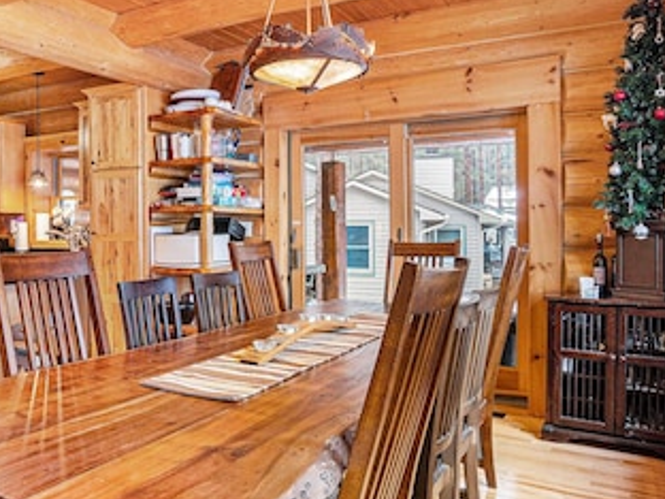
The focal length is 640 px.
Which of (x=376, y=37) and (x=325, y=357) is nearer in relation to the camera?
(x=325, y=357)

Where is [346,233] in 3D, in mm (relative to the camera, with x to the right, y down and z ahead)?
(75, -131, 5276)

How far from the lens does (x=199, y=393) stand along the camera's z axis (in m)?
1.63

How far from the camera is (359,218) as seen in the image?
17.1 ft

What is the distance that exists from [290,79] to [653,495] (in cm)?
243

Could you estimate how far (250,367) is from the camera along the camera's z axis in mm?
1947

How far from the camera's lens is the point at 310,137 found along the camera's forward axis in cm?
514

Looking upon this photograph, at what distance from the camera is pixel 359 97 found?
483 centimetres

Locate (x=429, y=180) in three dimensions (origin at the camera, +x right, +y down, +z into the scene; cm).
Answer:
(66, -51, 493)

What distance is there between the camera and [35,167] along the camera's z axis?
6.24 m

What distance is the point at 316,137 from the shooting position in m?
5.13

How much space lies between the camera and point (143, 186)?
4576 mm

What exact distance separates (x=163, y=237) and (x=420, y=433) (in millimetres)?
3408

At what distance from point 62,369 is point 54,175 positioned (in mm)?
5117

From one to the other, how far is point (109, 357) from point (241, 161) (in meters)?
3.09

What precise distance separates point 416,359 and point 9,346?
1.32 m

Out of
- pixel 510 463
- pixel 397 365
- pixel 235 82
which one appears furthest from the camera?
pixel 235 82

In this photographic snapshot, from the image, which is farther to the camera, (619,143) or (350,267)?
(350,267)

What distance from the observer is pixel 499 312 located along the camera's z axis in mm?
2648

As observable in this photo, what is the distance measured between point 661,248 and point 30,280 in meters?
3.17

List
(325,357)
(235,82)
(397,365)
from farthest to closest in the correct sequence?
(235,82)
(325,357)
(397,365)

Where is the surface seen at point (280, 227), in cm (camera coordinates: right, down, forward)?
(-44, -18, 515)

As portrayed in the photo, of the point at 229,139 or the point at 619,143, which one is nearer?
the point at 619,143
